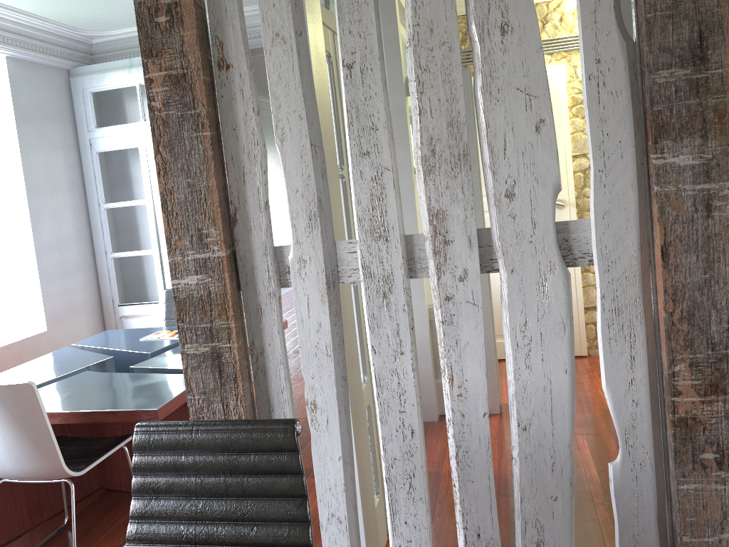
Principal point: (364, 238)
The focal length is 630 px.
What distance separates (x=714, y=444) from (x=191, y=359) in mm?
1368

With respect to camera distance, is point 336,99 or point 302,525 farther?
point 336,99

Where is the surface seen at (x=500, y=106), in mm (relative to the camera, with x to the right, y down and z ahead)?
(340, -330, 1579)

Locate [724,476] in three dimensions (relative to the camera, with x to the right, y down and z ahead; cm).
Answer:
(87, 57, 152)

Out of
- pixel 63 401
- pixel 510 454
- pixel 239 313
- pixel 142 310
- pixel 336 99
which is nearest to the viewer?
pixel 239 313

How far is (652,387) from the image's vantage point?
5.17ft

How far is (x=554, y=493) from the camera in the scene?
165 centimetres

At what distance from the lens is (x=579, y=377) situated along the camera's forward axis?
179 inches

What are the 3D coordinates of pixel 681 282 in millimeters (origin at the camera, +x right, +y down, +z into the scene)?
(750, 104, 1491)

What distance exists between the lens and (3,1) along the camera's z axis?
13.7 feet

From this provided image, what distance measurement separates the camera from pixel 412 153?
394cm

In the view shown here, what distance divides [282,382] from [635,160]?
1.10 metres

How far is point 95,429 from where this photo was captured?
3.52 metres

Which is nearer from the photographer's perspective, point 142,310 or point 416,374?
point 416,374

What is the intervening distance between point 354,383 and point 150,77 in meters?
1.15

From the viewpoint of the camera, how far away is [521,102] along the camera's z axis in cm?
157

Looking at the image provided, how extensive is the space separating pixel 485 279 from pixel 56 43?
3.91m

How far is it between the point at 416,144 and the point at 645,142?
0.56 metres

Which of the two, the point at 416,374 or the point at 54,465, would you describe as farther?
the point at 54,465

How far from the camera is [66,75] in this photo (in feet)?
17.6

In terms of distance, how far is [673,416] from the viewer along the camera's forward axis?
153 centimetres

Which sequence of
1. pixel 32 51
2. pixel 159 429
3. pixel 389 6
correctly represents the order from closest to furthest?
pixel 159 429 → pixel 389 6 → pixel 32 51

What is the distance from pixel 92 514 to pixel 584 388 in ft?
10.2
